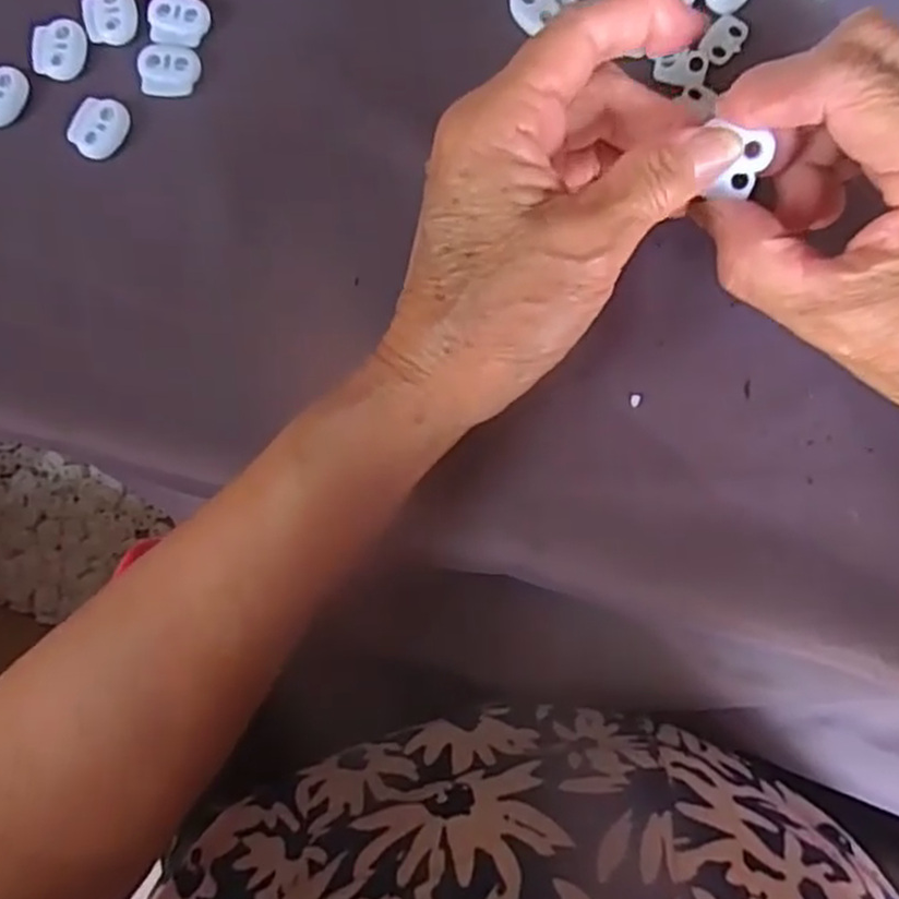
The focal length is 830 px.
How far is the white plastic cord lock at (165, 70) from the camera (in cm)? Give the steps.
Opposite edges: (137, 68), (202, 68)
True size ≈ 2.4 cm
Size in pixels = 202 - 137 = 65 px
Depth = focal length · true size / size in pixels = 830 · 2.4 / 65 = 30.6 cm
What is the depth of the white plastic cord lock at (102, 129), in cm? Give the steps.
Opposite edges: (66, 129), (130, 129)
True size ≈ 2.3 cm
Size in pixels = 130 - 66 = 64 px
Depth = focal length · true size / size in pixels = 830 · 2.3 / 64 = 29.8 cm
